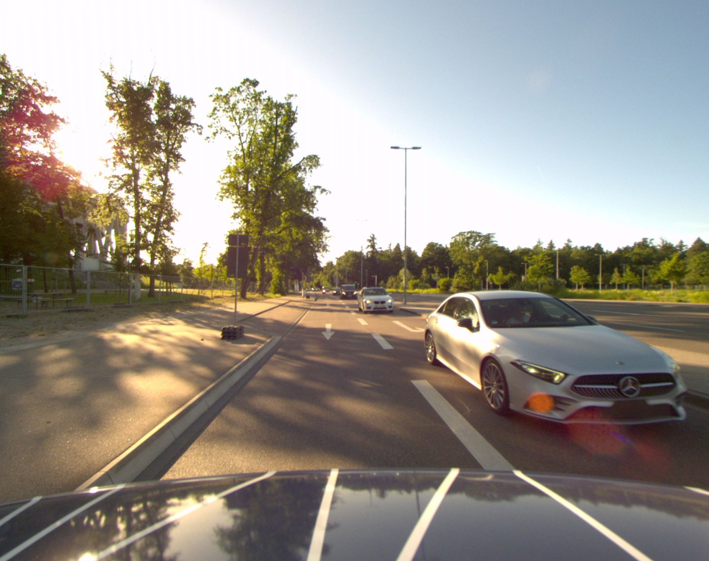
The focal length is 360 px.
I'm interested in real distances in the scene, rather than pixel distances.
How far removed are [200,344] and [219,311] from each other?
40.0 ft

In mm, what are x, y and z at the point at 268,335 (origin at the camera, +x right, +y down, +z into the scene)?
(-3100, 1961, 12560)

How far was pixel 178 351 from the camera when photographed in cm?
839

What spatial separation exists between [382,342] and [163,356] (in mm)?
5891

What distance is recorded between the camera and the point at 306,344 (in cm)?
1071

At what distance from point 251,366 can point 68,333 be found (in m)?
7.38

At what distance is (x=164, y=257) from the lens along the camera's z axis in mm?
30930

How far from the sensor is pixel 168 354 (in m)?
7.89

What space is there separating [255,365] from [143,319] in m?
9.88

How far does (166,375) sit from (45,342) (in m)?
5.70

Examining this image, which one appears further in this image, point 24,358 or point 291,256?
point 291,256

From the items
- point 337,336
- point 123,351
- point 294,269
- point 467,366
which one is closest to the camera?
point 467,366

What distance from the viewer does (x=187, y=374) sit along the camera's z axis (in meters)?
6.18

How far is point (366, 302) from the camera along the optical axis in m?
21.4

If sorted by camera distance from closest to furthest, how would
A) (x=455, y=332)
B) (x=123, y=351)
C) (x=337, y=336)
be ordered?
1. (x=455, y=332)
2. (x=123, y=351)
3. (x=337, y=336)

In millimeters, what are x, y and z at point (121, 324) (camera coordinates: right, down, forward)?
(-8846, 1669, 12998)

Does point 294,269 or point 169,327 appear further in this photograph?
point 294,269

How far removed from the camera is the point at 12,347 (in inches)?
322

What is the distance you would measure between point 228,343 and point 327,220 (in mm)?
39594

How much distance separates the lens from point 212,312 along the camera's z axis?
64.1 feet

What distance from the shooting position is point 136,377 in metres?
5.87

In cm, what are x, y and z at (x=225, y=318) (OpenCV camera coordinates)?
(-618, 184, 1663)

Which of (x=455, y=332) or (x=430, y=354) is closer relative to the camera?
(x=455, y=332)
